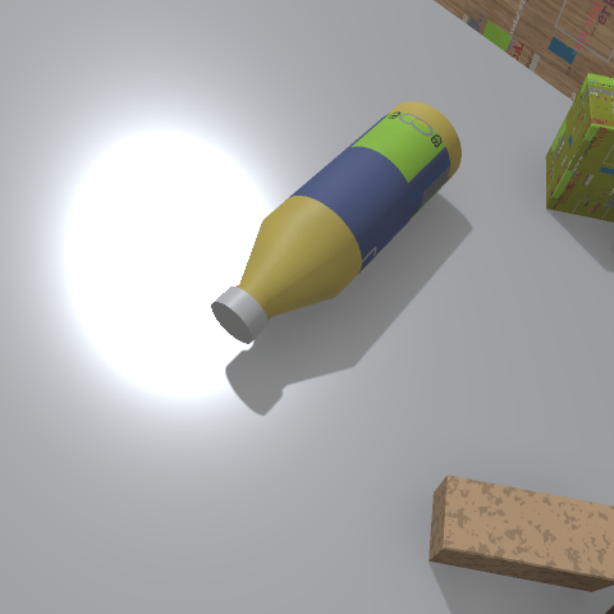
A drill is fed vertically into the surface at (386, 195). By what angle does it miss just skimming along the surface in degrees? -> 50
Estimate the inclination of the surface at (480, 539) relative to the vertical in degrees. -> 90
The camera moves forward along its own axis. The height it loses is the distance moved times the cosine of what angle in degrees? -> 33
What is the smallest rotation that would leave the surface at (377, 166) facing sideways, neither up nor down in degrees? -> 80
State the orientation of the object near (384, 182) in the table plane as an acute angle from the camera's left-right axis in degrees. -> 51
